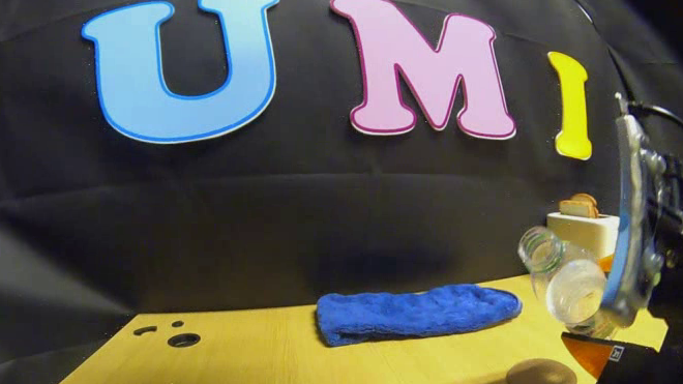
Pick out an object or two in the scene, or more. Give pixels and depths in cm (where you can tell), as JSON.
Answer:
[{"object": "wooden table", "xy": [293, 363], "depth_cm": 38.7}, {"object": "blue towel", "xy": [417, 312], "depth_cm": 51.0}, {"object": "clear water bottle", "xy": [567, 279]}, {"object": "small white box", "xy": [585, 231]}, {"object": "round brown coaster", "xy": [542, 379]}]

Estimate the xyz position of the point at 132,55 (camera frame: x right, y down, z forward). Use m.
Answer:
(-0.307, -0.277, 0.425)

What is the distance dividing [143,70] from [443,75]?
20.08 inches

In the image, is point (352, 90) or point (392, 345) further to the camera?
point (352, 90)

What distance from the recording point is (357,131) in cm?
54.8

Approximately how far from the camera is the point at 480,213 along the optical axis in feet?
2.03

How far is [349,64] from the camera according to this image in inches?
21.01

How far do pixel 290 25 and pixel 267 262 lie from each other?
0.48 metres

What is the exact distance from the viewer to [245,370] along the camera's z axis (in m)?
0.36

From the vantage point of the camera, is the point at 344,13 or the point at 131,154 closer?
the point at 131,154

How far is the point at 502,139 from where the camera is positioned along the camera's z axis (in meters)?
0.60

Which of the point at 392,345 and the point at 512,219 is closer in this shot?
the point at 392,345

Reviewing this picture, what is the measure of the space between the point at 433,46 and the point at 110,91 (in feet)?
1.86

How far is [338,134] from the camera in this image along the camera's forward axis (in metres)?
0.54

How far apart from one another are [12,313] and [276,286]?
0.55 metres

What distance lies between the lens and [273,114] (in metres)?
0.51

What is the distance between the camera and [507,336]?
1.385 feet

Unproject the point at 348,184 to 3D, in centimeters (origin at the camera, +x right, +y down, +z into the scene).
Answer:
(1.2, -1.4, 55.8)
